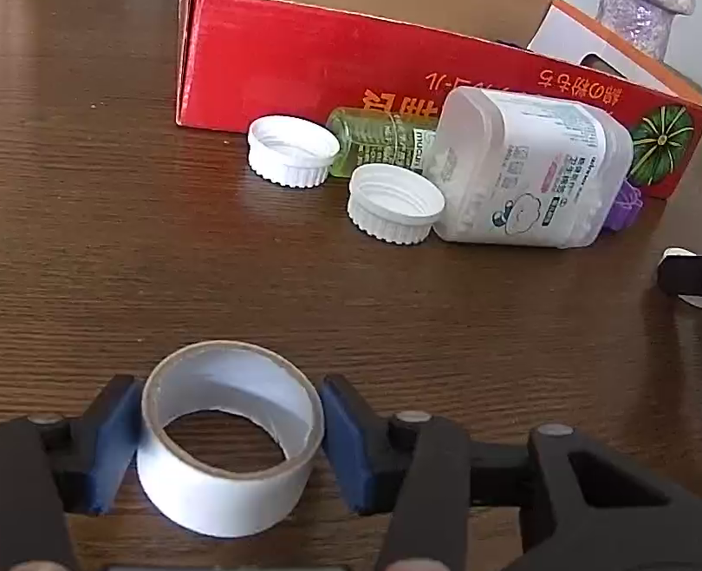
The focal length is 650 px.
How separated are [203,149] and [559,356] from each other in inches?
6.84

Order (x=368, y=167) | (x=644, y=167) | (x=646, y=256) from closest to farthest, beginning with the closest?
(x=368, y=167) → (x=646, y=256) → (x=644, y=167)

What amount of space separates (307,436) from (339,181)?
0.517ft

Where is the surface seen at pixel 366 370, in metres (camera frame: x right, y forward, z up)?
(0.005, 0.200, -0.026)

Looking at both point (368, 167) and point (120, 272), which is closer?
point (120, 272)

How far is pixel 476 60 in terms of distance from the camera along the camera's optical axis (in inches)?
11.58

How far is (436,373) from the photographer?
0.681 ft

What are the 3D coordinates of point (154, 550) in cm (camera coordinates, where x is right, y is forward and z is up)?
(-4.2, 13.3, -6.1)

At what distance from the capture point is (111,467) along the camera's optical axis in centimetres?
10.6

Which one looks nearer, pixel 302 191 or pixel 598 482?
pixel 598 482

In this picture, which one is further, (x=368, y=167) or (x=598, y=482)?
(x=368, y=167)

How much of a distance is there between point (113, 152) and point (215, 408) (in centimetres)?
14.2

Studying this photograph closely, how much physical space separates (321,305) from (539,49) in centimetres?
40.5

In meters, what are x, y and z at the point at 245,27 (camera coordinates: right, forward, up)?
(-0.043, 0.260, 0.110)

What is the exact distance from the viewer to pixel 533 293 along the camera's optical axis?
260 millimetres

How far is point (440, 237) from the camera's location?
269mm

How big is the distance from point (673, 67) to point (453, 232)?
817 millimetres

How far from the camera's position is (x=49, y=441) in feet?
0.309

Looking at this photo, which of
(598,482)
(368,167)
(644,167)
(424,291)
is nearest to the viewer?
(598,482)

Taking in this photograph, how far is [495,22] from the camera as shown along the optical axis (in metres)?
0.510

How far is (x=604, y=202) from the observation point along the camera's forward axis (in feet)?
0.901

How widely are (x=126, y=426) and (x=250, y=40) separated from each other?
0.651 feet

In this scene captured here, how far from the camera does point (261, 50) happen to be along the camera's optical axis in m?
0.269
